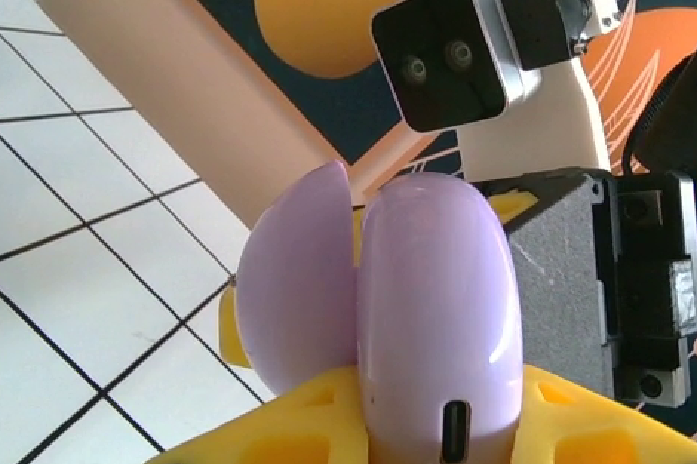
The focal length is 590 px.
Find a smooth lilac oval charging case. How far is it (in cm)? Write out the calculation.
Pixel: (439, 309)
Edge pixels: (359, 347), (520, 343)
Span in the image = sqrt((520 - 359)^2 + (347 - 343)^2) = 161 px
Actual span ≈ 2.0 cm
Depth = focal length * actual span / span in the image = 590 * 2.0 / 161 = 7.3 cm
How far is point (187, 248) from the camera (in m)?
0.508
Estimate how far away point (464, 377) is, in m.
0.069
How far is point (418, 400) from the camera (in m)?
0.069
